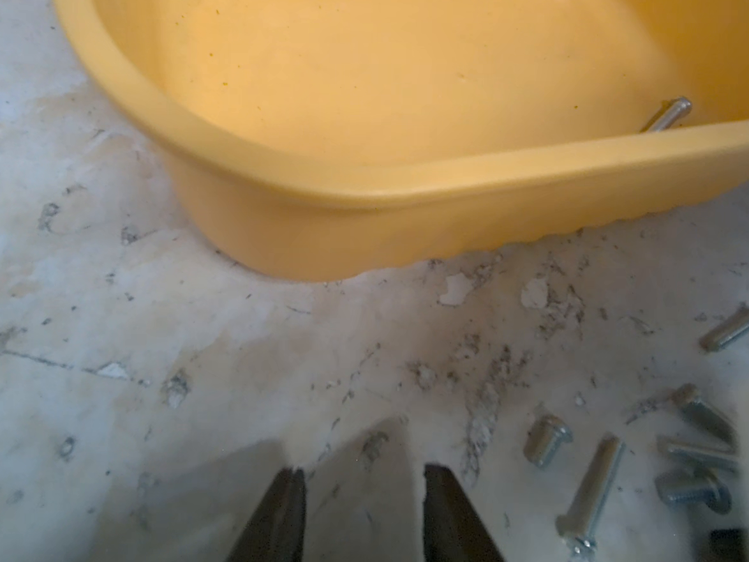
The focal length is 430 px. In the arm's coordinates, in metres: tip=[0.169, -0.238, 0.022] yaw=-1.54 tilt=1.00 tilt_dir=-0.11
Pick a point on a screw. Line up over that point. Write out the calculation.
Screw: at (576, 523)
Going straight down, the gripper lands at: (360, 487)
Error right in the picture ~ 0.060 m
Error up in the picture ~ -0.009 m
Picture right, in the arm's axes = (cos(yaw), sin(yaw)) = (cos(-1.54), sin(-1.54)) = (0.031, -1.000)
Picture up, in the arm's axes = (-sin(yaw), cos(yaw)) = (1.000, 0.031)
Move = error right * picture right + error up * picture up = 0.060 * (0.031, -1.000) + (-0.009) * (1.000, 0.031) = (-0.007, -0.060) m
New position = tip + move = (0.169, -0.238) + (-0.007, -0.060) = (0.162, -0.298) m
Distance to move = sqrt((-0.007)**2 + (-0.060)**2) = 0.060 m
Lined up to begin with (within 0.02 m)? 0.060 >= 0.02, so no
